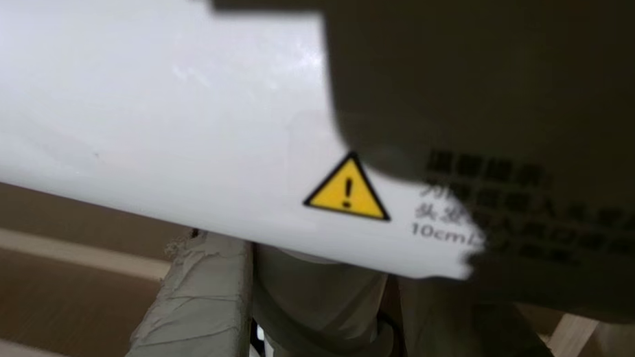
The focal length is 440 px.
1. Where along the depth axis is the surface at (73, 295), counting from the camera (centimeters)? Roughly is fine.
30 cm
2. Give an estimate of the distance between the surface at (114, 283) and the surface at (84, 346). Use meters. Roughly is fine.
0.05 m
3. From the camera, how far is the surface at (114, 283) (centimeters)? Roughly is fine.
31 cm
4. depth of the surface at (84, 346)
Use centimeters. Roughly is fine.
27 cm
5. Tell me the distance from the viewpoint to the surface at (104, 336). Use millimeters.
273 mm
